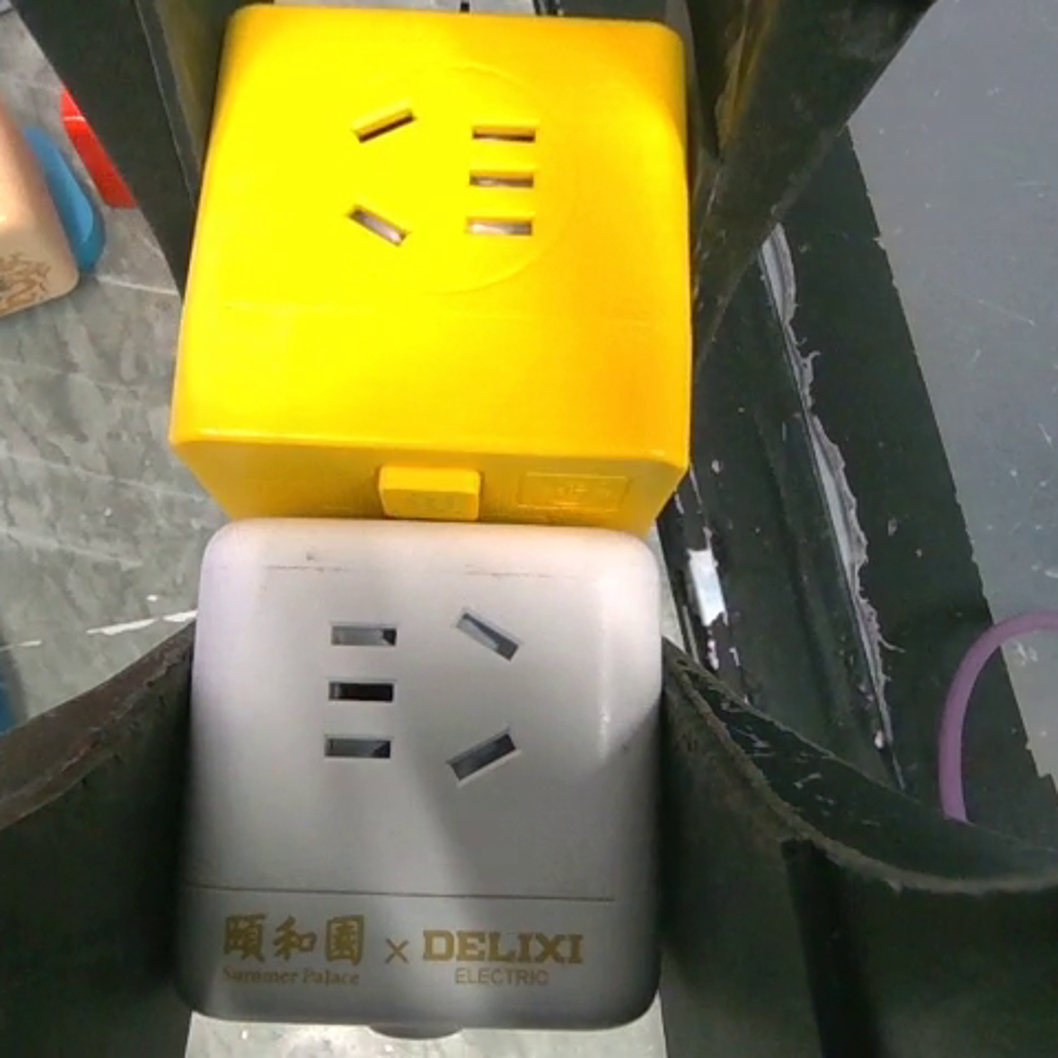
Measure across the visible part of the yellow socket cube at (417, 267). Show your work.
Actual span ~ 5.7 cm
Edge pixels: (193, 258), (689, 280)
Apparent span = sqrt((689 - 193)**2 + (280 - 258)**2) = 496 px
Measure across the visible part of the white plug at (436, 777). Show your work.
Actual span ~ 5.3 cm
Edge pixels: (190, 774), (655, 781)
Apparent span = sqrt((655 - 190)**2 + (781 - 774)**2) = 465 px
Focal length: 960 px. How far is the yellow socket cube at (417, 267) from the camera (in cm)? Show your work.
Distance = focal length * actual span / apparent span = 960 * 5.7 / 496 = 11.0 cm
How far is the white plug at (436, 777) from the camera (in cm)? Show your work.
Distance = focal length * actual span / apparent span = 960 * 5.3 / 465 = 10.9 cm
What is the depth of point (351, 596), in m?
0.111
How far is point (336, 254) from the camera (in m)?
0.109
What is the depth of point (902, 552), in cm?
38.0
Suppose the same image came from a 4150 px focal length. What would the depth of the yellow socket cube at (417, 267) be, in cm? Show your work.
Distance = focal length * actual span / apparent span = 4150 * 5.7 / 496 = 47.7 cm
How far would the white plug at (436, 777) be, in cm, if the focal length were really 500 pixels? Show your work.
Distance = focal length * actual span / apparent span = 500 * 5.3 / 465 = 5.7 cm
